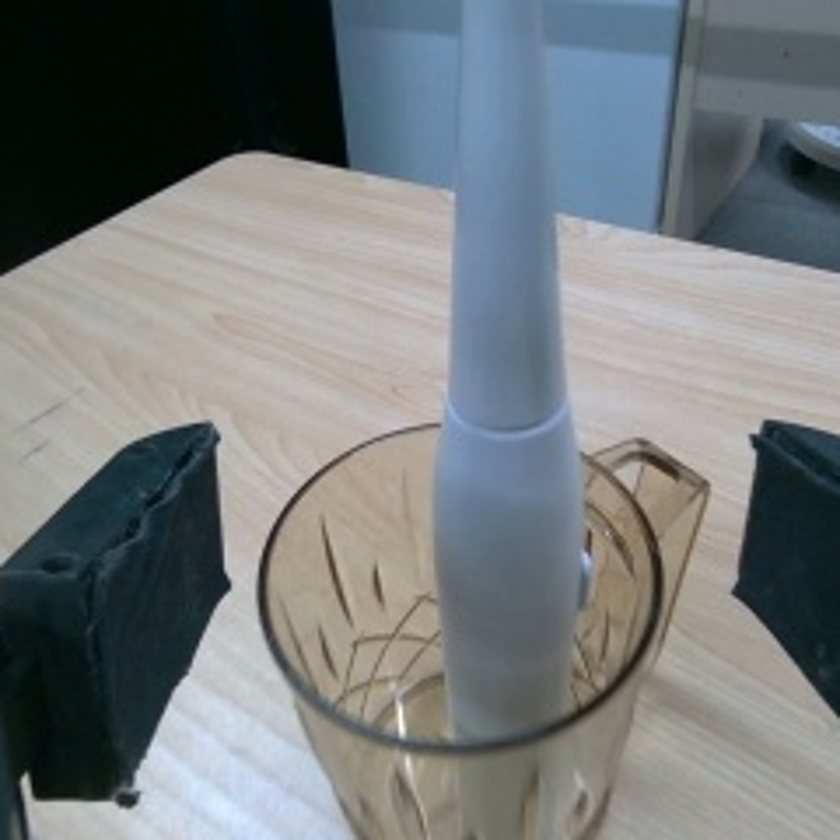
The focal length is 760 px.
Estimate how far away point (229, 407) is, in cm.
34.7
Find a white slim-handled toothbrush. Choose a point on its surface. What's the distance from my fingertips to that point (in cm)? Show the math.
Where the fingertips would meet: pixel (478, 478), depth ~ 11.2 cm
White slim-handled toothbrush: pixel (505, 383), depth ~ 9.9 cm
Ahead = object depth - fingertip depth = 9.9 - 11.2 = -1.3 cm
Right of the fingertips ~ 0.3 cm
Down from the fingertips ~ -1.3 cm
Straight-line distance = sqrt(ahead**2 + right**2 + down**2) = sqrt((-1.3)**2 + 0.3**2 + (-1.3)**2) = 1.9 cm
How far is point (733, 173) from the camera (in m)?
1.629
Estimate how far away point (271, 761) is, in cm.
22.1
